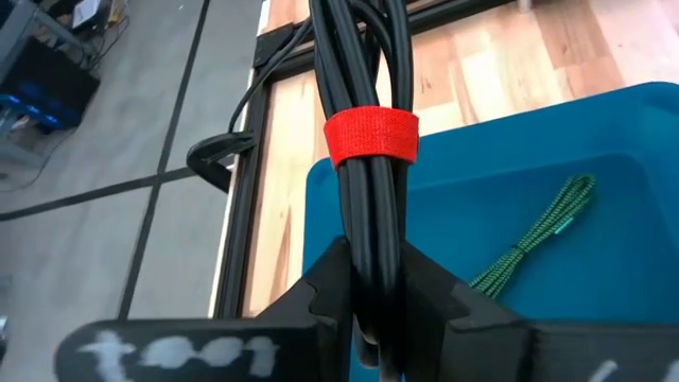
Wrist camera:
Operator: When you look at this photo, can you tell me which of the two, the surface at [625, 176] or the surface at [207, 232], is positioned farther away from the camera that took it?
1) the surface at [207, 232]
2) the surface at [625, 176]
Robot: 1
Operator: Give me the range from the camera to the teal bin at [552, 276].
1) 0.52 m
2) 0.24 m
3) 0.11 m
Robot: 2
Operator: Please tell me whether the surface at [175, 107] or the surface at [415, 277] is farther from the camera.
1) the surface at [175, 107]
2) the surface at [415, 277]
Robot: 1
